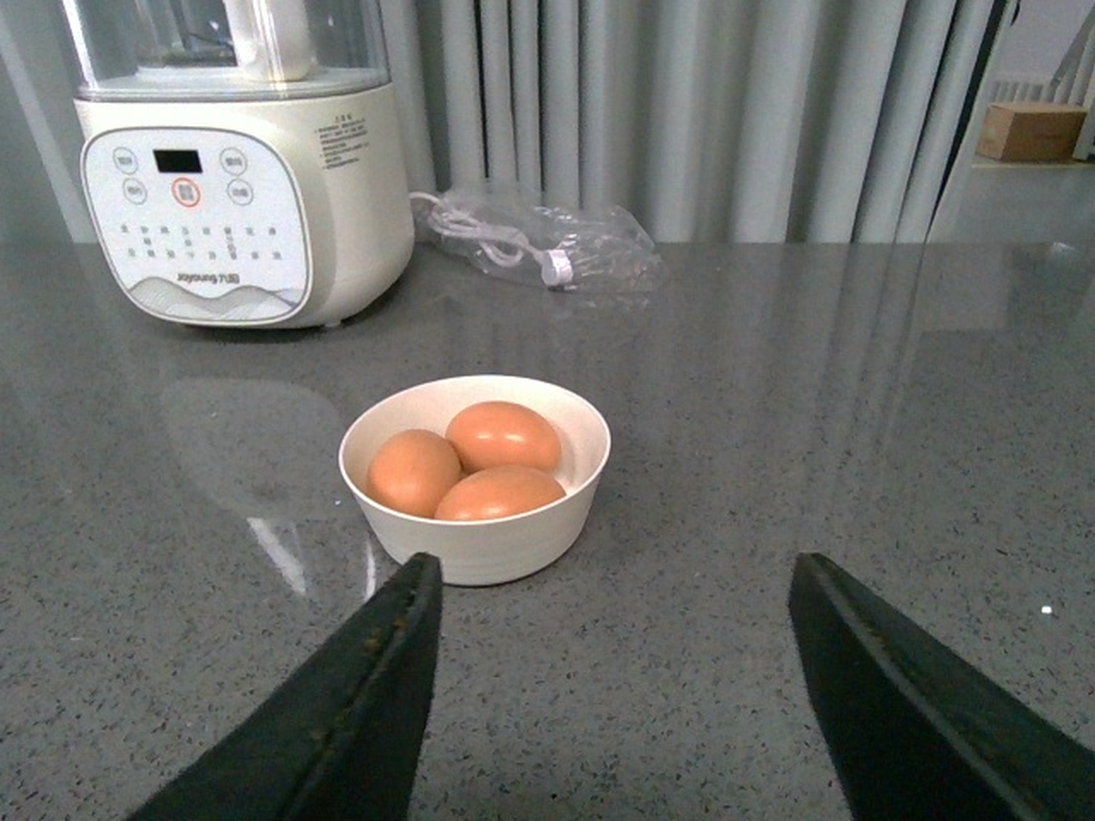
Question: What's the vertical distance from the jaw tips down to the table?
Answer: ~5.4 inches.

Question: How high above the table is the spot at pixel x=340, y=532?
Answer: ~0.0 inches.

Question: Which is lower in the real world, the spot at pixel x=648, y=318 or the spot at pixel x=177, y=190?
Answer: The spot at pixel x=648, y=318.

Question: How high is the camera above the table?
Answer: ~8.2 inches.

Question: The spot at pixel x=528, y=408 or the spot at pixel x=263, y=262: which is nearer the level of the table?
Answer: The spot at pixel x=528, y=408.

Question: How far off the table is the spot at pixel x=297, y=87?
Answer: ~6.7 inches.

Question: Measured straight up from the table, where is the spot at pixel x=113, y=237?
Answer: ~3.2 inches.

